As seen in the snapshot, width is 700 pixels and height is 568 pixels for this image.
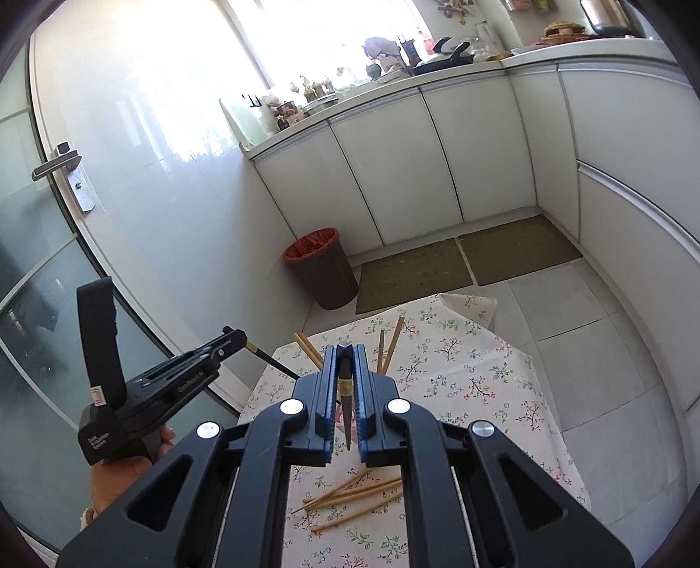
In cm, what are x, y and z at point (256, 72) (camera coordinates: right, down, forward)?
(-58.0, -140.3, 126.2)

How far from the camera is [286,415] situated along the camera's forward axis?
0.072 metres

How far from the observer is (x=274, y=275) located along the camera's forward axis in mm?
1082

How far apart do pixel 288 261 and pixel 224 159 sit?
19.83 inches

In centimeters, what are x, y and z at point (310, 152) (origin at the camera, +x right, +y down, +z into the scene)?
(-14.7, -57.7, 103.8)

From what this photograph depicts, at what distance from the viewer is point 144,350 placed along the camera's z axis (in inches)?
16.48

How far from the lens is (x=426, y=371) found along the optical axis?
0.468 metres

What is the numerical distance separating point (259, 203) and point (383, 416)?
1.155m

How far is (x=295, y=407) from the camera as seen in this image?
75 mm

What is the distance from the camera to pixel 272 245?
111.9cm

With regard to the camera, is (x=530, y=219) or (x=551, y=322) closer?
(x=551, y=322)

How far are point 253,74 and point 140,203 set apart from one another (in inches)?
51.90

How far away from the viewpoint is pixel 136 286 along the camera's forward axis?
1.365 feet

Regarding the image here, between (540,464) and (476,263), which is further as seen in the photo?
(476,263)

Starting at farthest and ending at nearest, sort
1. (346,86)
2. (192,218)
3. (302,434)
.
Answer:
(346,86), (192,218), (302,434)

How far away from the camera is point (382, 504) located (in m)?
0.300

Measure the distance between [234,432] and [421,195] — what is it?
1.178m
